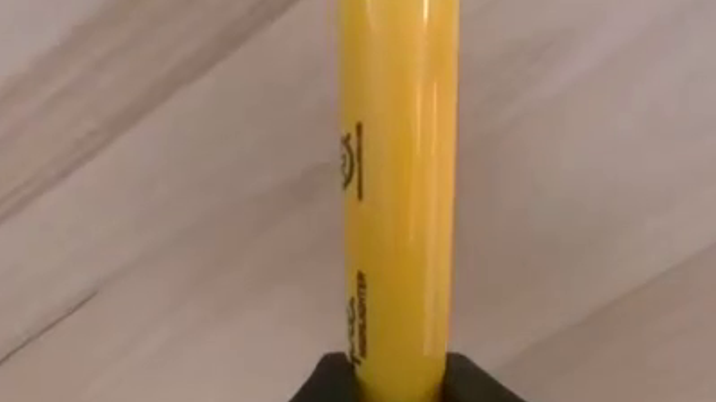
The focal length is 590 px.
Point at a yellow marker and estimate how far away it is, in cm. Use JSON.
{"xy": [395, 11], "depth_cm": 7.7}
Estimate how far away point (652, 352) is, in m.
0.14
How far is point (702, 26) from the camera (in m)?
0.12
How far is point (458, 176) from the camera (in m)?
0.13
